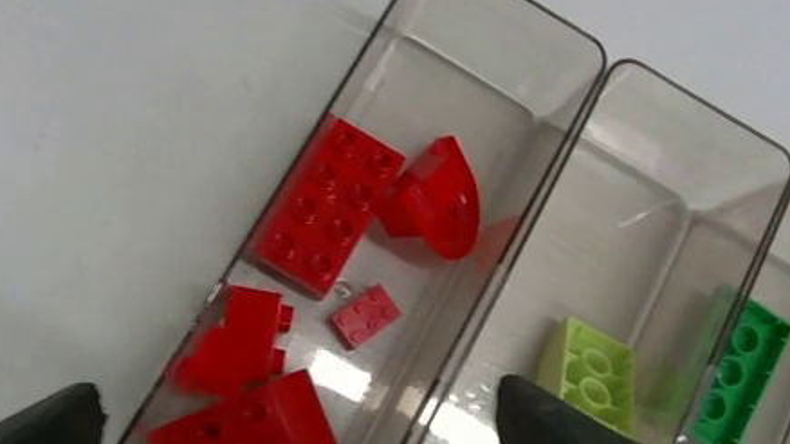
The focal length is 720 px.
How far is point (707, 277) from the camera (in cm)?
29.5
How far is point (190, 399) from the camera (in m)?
0.253
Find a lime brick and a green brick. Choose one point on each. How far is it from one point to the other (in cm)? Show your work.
Lime brick: pixel (588, 363), depth ≈ 28.5 cm
Green brick: pixel (744, 372), depth ≈ 29.1 cm
Gap in the image plane ≈ 6.7 cm
Depth gap = 29.1 - 28.5 = 0.6 cm
Straight-line distance = √(gap in the image plane² + depth gap²) = √(6.7² + 0.6²) = 6.7 cm
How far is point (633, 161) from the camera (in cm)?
31.2
